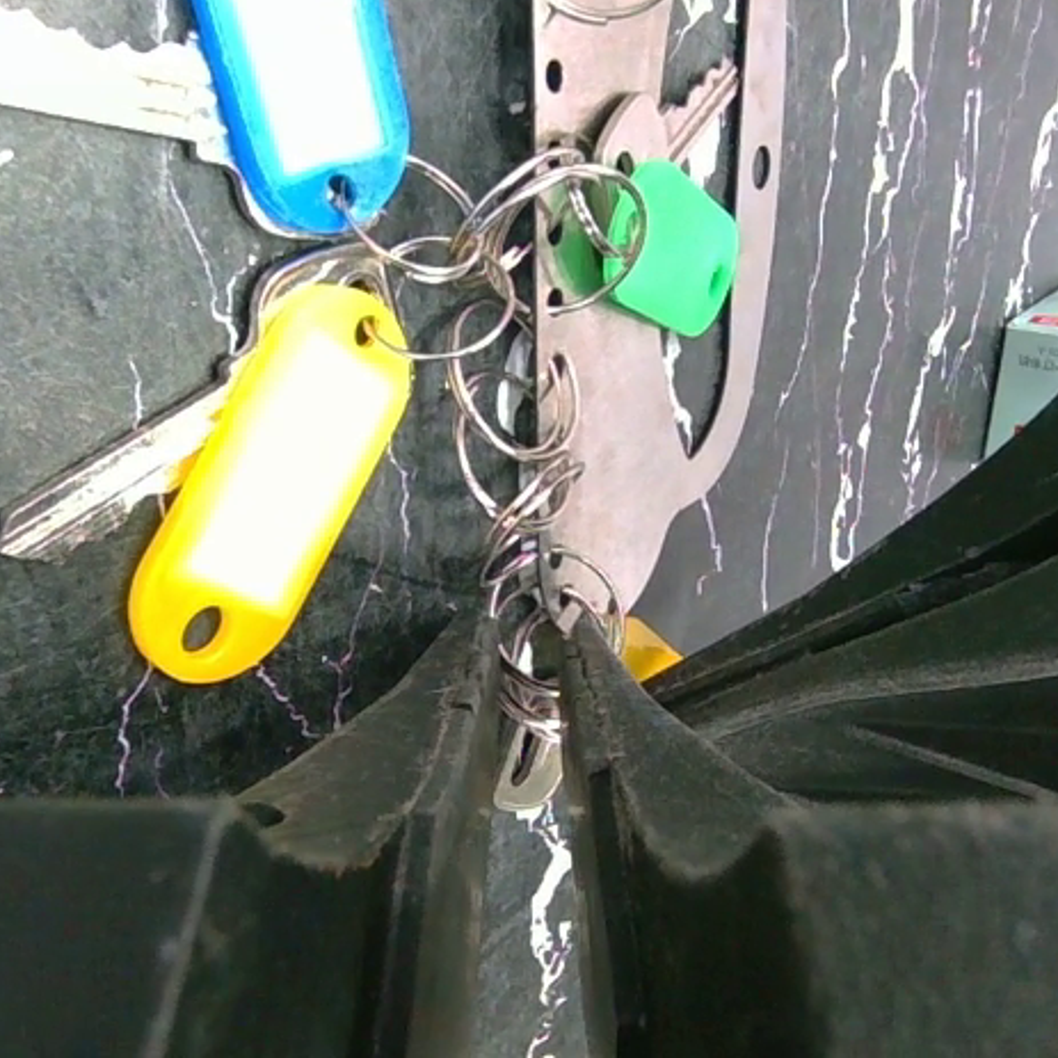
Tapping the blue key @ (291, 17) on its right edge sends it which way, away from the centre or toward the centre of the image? away from the centre
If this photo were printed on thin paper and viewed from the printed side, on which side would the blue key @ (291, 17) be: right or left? left
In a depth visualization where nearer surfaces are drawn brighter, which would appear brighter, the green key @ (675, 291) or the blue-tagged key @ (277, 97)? the blue-tagged key
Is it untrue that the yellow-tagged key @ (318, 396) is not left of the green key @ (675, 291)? yes
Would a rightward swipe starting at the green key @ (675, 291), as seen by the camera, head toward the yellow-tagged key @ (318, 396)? no
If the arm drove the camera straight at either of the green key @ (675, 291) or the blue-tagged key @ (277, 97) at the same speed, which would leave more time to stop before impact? the green key
